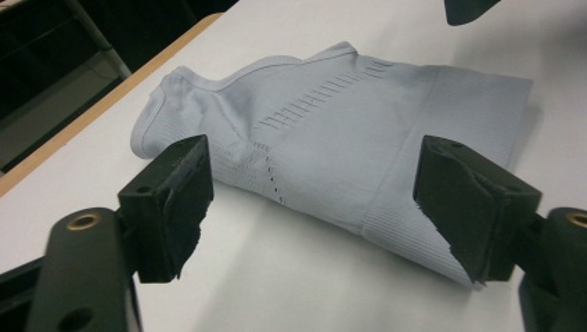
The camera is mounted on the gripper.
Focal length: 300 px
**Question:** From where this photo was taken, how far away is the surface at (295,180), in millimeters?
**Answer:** 170 mm

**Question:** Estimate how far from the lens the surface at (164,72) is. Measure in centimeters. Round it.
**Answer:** 43 cm

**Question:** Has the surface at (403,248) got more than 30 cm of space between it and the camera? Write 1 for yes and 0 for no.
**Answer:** 0

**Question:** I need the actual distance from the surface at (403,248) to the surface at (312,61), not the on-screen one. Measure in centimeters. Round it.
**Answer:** 16 cm

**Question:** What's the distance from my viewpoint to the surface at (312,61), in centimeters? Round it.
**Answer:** 24 cm

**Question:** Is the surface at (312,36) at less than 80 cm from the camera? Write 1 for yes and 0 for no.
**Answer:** 1

